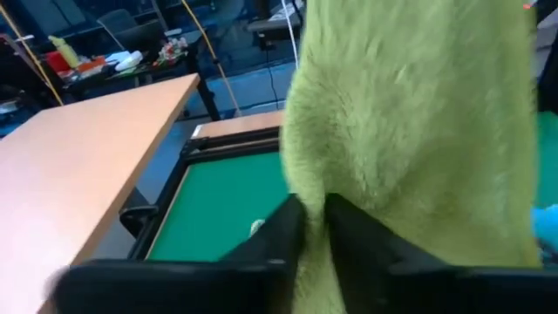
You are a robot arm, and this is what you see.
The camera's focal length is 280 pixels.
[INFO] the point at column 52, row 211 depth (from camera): 0.608 m
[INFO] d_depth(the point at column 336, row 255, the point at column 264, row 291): 0.053 m
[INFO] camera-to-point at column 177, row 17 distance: 2.923 m
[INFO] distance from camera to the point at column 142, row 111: 0.926 m
